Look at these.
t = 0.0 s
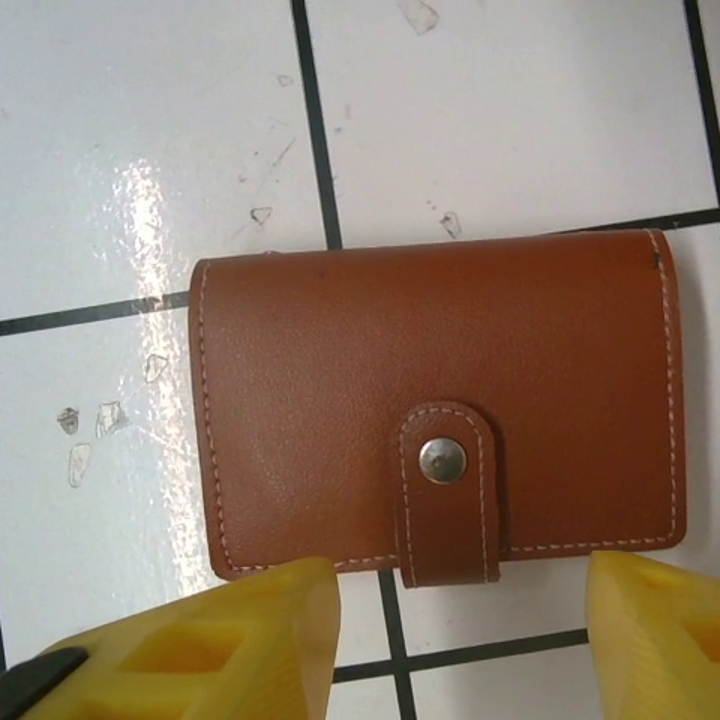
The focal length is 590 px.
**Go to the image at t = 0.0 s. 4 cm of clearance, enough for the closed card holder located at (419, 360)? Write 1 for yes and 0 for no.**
0

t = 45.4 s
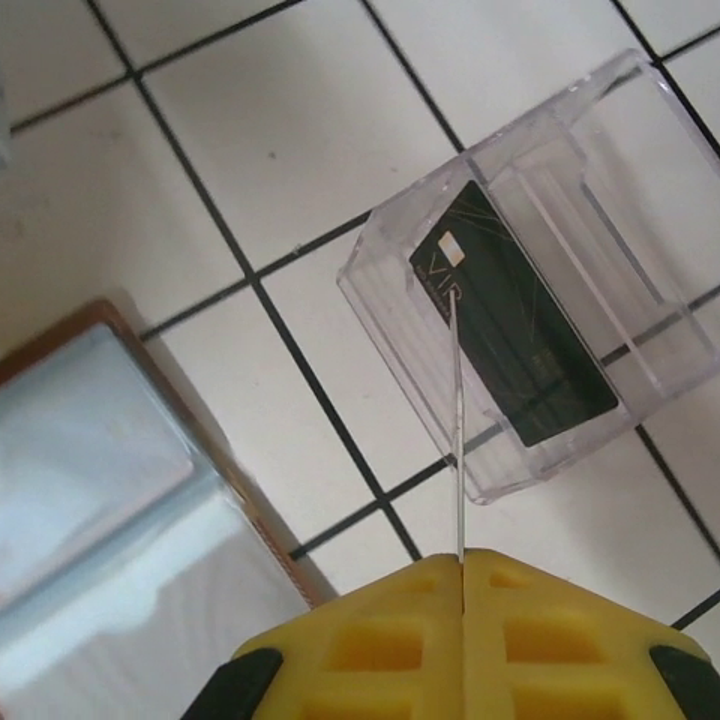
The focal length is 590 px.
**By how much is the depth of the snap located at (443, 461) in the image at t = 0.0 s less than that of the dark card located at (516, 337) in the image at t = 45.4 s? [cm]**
7.4 cm

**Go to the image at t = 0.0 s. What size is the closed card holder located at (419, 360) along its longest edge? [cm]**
Roughly 10.7 cm

